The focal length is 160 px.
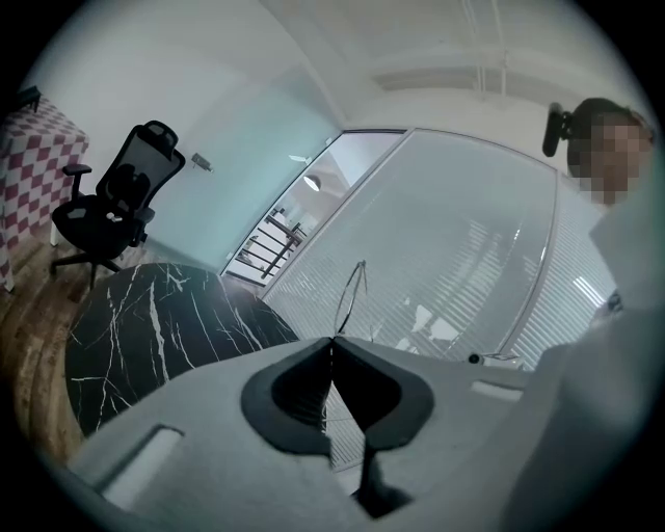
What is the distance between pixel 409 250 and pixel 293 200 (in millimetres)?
3511

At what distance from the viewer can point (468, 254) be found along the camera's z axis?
54.9cm

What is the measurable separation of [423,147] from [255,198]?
1.597m

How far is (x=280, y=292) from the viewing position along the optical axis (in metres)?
0.987

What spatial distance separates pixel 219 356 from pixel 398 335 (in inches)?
25.05

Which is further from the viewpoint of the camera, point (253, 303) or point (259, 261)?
point (259, 261)

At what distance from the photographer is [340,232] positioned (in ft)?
3.084

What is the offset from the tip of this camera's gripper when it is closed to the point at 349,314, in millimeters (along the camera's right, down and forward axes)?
(76, 190, 586)

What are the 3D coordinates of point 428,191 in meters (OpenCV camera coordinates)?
(0.542, -0.390, 0.749)

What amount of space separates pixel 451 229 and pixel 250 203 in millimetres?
1717

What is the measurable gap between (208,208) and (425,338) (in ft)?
6.209

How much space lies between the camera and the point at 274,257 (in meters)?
2.330

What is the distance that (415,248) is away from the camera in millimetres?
680

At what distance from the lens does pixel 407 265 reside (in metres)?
0.670

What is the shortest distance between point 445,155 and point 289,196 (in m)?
3.517

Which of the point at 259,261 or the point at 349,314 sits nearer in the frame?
the point at 349,314

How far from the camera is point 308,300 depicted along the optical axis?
0.858m

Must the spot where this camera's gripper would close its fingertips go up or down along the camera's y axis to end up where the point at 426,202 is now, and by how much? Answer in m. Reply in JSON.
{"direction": "up", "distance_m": 0.373}

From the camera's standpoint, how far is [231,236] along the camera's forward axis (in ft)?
5.059

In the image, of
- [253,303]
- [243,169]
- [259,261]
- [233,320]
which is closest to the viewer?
[233,320]

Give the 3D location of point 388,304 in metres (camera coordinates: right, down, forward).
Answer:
(0.248, 0.190, 0.648)

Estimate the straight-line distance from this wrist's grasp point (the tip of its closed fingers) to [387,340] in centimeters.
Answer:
59.6

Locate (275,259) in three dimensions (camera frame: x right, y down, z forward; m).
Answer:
(-0.827, -0.035, 2.264)

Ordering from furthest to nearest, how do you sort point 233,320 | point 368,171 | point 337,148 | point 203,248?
point 337,148, point 203,248, point 368,171, point 233,320

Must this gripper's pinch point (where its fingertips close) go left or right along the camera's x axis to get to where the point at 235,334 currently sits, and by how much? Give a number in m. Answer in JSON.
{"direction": "left", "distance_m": 0.342}

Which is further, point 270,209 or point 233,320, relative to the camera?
point 270,209

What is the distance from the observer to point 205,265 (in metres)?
1.495
